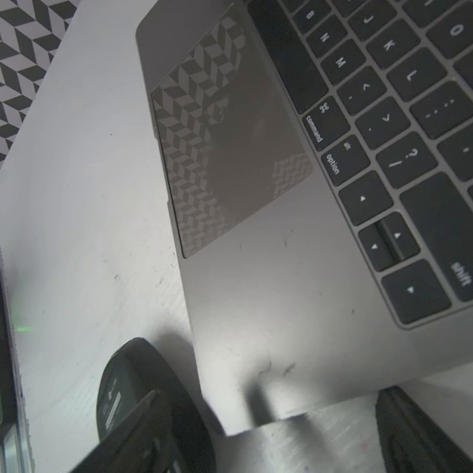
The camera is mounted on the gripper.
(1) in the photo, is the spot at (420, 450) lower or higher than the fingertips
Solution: Lower
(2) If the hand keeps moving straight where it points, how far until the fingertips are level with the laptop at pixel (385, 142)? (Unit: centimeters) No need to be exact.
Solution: 5
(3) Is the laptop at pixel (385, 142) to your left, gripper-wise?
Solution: No
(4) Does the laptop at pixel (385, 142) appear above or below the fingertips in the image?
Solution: Above
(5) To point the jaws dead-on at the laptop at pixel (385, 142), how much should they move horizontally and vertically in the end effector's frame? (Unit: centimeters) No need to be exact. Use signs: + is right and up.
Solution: [5, 7]
